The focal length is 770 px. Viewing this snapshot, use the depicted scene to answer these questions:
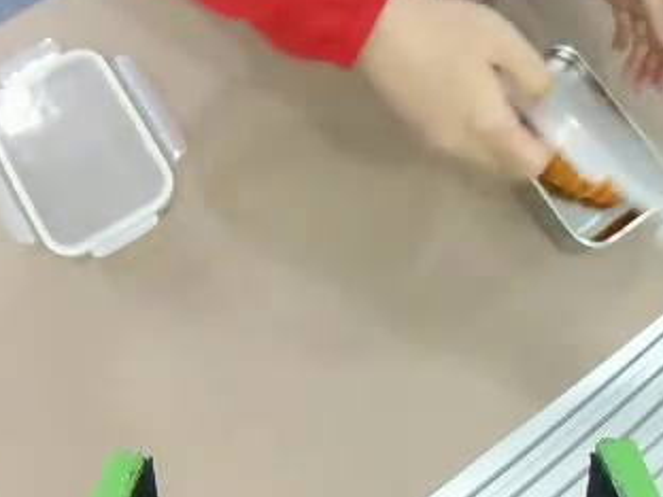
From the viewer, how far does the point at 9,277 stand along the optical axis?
64.3cm

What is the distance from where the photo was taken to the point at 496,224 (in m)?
0.702

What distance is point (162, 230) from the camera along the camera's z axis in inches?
26.32

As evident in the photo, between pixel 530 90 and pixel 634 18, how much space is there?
17.8 cm

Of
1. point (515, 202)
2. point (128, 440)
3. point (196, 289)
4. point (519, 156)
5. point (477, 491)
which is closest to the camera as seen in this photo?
point (519, 156)

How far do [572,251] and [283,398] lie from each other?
30.0 cm

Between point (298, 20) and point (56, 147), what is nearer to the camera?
point (298, 20)

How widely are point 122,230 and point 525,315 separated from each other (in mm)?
367

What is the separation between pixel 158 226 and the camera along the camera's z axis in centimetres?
66.9

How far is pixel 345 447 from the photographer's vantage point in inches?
24.90

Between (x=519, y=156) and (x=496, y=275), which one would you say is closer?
(x=519, y=156)

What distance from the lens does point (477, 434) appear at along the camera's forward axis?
2.117 ft

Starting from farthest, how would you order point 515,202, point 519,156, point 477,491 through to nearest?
point 477,491 → point 515,202 → point 519,156

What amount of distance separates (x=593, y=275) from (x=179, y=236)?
1.257 feet

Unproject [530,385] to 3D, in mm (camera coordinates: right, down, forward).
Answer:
(175, 122, 661)

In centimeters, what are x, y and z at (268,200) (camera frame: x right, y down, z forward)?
(-5.6, -4.3, 68.5)

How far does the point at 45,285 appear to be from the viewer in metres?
0.644

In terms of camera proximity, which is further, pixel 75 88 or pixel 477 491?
pixel 477 491

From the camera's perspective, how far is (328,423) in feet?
2.089

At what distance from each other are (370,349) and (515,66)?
0.899ft

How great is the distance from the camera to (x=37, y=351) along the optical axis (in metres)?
0.629

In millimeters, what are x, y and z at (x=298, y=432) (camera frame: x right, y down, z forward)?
(-28, 153, 632)

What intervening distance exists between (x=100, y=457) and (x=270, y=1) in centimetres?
38.9
